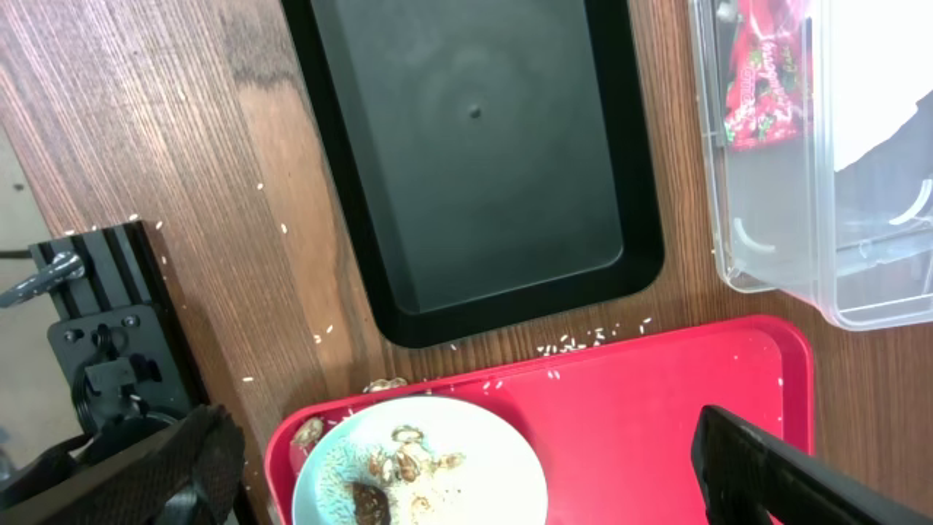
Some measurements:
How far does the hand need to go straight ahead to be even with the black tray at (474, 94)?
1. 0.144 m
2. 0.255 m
2

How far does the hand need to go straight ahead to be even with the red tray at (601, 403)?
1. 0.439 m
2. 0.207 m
2

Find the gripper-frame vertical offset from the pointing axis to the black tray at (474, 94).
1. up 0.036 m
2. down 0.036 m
1

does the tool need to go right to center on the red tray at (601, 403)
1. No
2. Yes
2

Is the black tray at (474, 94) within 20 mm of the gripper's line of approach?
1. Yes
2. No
2

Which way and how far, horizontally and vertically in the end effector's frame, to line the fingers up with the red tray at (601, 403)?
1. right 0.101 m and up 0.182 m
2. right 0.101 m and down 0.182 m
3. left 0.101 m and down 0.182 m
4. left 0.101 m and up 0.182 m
2

